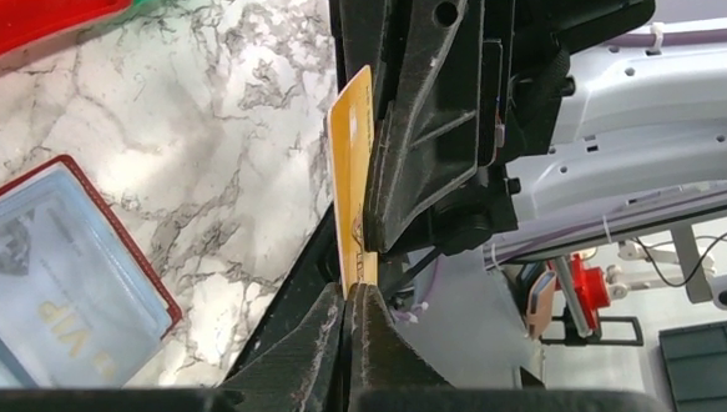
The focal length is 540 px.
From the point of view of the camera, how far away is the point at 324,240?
45.6 cm

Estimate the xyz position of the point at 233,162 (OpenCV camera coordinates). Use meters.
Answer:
(-0.090, -0.030, 0.381)

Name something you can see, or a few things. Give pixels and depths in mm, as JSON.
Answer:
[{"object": "card holder", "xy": [112, 235], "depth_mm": 268}]

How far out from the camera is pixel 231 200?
36.7 centimetres

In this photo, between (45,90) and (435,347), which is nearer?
(45,90)

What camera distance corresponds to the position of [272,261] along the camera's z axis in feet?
1.275

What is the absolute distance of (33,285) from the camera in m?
0.228

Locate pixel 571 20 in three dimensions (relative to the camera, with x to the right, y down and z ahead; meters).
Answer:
(0.105, -0.093, 0.271)

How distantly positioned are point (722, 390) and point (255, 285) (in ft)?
8.856

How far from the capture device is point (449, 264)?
2.261 feet

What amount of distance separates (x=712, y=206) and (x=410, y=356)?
716mm

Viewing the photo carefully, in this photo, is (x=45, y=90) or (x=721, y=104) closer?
(x=45, y=90)

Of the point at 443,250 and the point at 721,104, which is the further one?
the point at 443,250

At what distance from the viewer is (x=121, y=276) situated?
26.6 cm

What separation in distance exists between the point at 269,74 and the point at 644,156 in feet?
0.971

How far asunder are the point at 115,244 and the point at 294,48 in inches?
11.27

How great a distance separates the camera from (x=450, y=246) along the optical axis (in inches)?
17.71

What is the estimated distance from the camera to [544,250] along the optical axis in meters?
0.807
